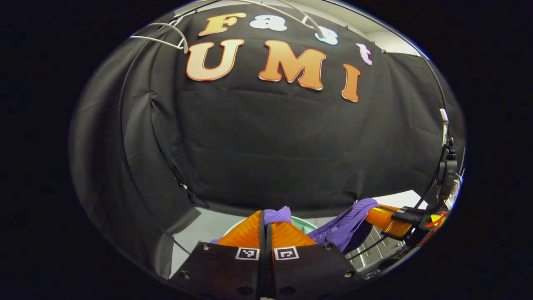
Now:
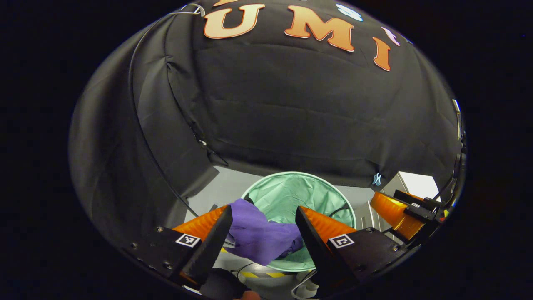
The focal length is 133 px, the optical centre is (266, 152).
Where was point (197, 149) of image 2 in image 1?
[178, 192]
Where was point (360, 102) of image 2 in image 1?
[329, 141]
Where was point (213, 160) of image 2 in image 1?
[194, 202]
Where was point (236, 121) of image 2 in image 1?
[214, 167]
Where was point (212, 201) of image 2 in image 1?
[196, 238]
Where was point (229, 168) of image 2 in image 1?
[210, 209]
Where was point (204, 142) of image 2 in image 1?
[185, 186]
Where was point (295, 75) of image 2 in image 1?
[266, 123]
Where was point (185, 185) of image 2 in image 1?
[169, 223]
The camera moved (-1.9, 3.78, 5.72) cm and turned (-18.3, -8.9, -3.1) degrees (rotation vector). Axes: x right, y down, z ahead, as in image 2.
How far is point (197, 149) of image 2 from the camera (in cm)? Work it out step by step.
Same point in image 1: (178, 192)
Lens distortion: too large to triangulate
Estimated depth ≈ 84.4 cm
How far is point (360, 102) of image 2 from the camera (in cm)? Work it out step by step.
Same point in image 1: (329, 141)
Lens distortion: too large to triangulate
Estimated depth ≈ 52.2 cm
